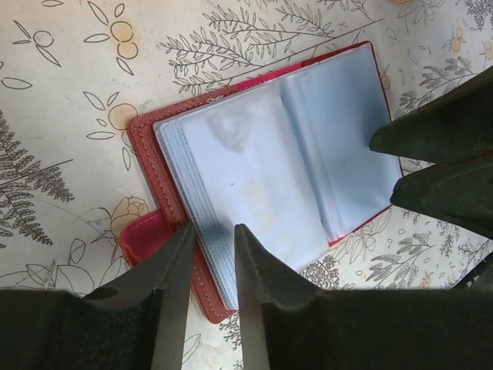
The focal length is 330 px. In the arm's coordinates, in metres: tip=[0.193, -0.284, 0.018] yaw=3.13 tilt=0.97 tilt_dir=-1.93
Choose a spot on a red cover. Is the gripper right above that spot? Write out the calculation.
Red cover: pixel (171, 215)
Where the gripper would land: (213, 229)
Offset right in the image ≈ -0.018 m
Offset up in the image ≈ 0.007 m
Image right, in the arm's axes = (cos(yaw), sin(yaw)) = (cos(3.13), sin(3.13)) = (-1.000, 0.012)
Image up, in the arm's axes = (-sin(yaw), cos(yaw)) = (-0.012, -1.000)
Move = offset right · image right + offset up · image up = -0.018 · (-1.000, 0.012) + 0.007 · (-0.012, -1.000) = (0.018, -0.007) m
Goal = tip + move = (0.193, -0.284) + (0.018, -0.007) = (0.211, -0.291) m
Length of the move = √(0.018² + (-0.007)²) = 0.019 m
Lined up (within 0.02 m)? 0.019 < 0.02, so yes
